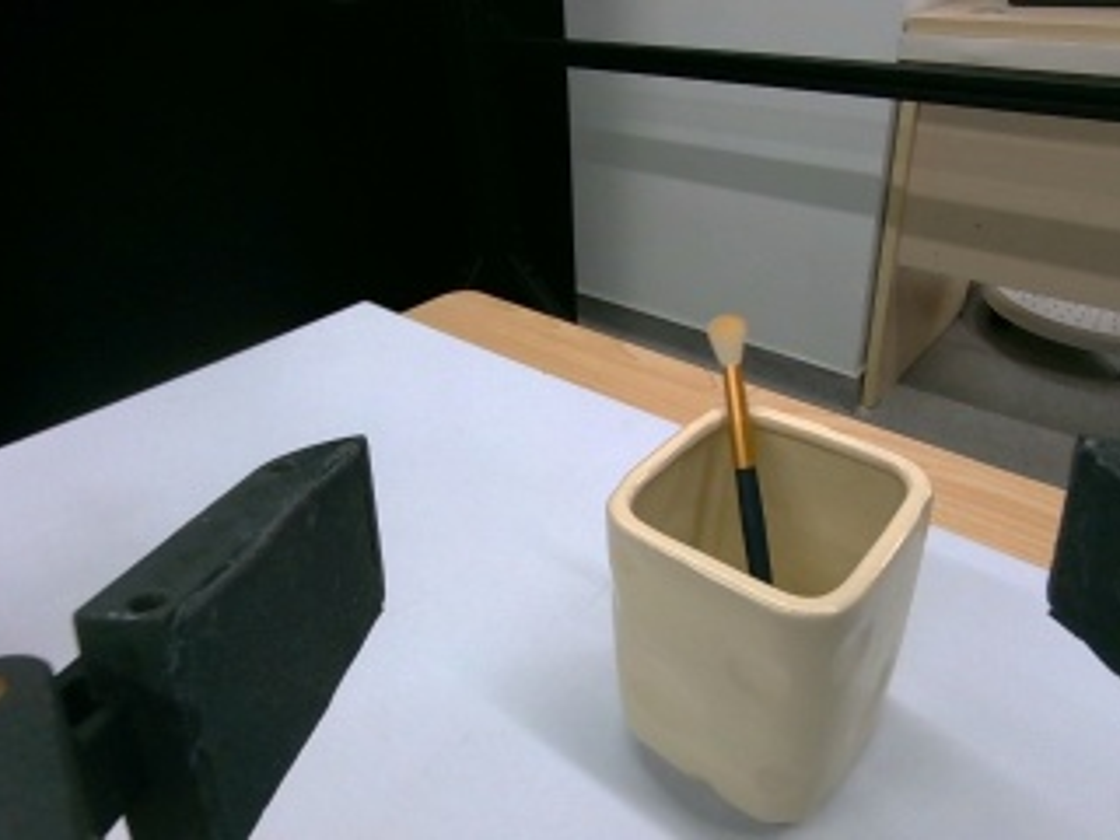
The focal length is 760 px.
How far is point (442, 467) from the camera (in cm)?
42.5
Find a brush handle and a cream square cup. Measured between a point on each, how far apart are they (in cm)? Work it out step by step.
Brush handle: at (750, 505), depth ≈ 25.0 cm
Cream square cup: at (757, 659), depth ≈ 20.2 cm
Gap across the image ≈ 3.6 cm
Depth gap = 25.0 - 20.2 = 4.8 cm
Distance = √(gap across the image² + depth gap²) = √(3.6² + 4.8²) = 6.0 cm
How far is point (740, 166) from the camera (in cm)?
151.1
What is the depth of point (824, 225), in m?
1.462
